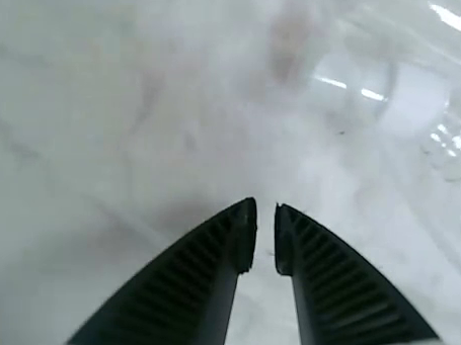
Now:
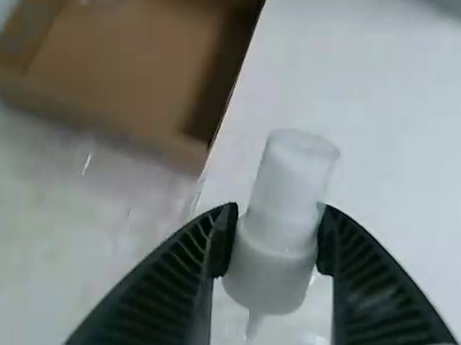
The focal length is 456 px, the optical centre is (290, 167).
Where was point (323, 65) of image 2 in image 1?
out of view
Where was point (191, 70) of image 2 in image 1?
out of view
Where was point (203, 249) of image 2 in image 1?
on the gripper
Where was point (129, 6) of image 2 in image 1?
out of view
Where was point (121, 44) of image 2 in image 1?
out of view
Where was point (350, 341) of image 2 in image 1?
on the gripper
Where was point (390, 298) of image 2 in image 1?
on the gripper
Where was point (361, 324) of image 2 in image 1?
on the gripper
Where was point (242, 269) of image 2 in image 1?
moved
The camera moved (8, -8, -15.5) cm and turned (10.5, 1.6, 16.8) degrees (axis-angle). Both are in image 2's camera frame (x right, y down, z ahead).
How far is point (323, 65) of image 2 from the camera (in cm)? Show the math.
Match in image 1: out of view, so can't triangulate
Estimated depth: about 37.9 cm
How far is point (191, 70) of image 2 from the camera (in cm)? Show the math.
Match in image 1: out of view, so can't triangulate
Estimated depth: about 34.6 cm
